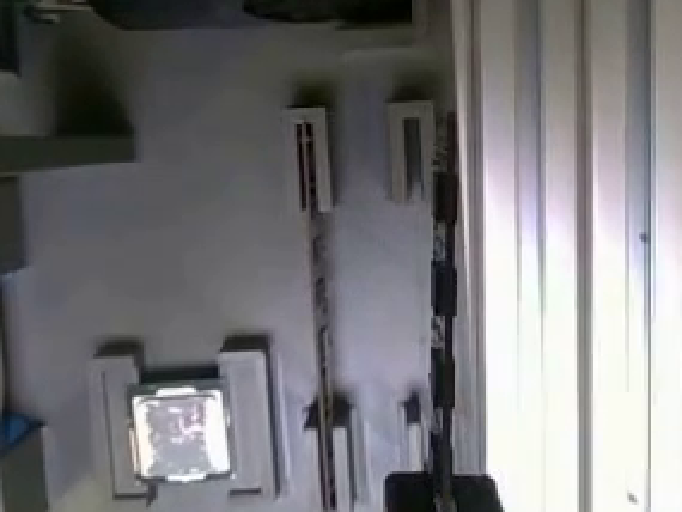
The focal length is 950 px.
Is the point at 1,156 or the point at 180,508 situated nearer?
the point at 1,156

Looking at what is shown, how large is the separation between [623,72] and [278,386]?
16.8cm

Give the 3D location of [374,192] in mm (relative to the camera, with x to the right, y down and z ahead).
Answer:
(12, -23, 338)

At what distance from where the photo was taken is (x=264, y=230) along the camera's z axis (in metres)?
0.342

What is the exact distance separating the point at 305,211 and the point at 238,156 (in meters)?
0.031

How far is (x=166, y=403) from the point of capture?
341 millimetres

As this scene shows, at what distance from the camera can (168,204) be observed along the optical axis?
1.124 feet

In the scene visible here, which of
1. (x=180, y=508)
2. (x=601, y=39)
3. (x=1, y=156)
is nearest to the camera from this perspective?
(x=1, y=156)

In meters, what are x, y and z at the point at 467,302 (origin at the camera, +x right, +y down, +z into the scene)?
(0.046, 0.017, 0.343)

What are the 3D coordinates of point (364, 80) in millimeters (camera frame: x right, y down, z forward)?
(9, -62, 332)

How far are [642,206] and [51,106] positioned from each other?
21.6cm

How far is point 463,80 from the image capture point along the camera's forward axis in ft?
1.095

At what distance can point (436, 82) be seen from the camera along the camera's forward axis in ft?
1.088

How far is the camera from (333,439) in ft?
1.096

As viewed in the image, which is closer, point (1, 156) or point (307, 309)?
point (1, 156)

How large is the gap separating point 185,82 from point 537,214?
0.441 feet

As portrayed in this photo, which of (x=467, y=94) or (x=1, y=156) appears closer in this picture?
(x=1, y=156)

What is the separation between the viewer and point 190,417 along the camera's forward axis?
34.2 centimetres

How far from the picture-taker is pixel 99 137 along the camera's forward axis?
0.309m

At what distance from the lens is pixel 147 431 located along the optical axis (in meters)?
0.344

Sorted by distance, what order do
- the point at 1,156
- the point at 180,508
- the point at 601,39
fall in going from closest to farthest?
the point at 1,156, the point at 601,39, the point at 180,508

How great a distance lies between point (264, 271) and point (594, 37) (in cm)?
14.5

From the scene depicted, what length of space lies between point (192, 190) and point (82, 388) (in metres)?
0.085
